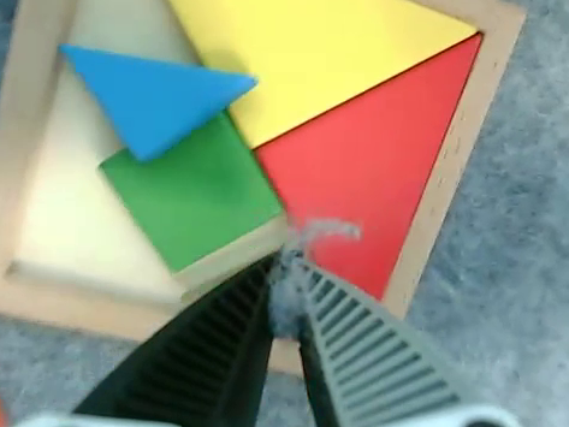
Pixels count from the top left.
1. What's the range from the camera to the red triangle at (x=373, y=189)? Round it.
15 centimetres
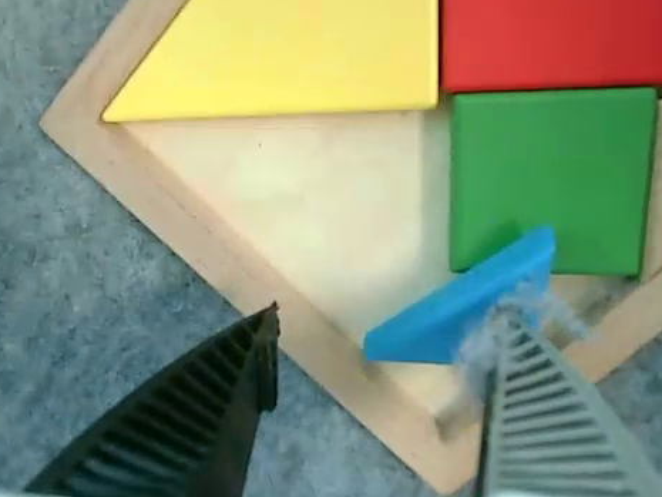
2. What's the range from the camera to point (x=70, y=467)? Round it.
9 centimetres
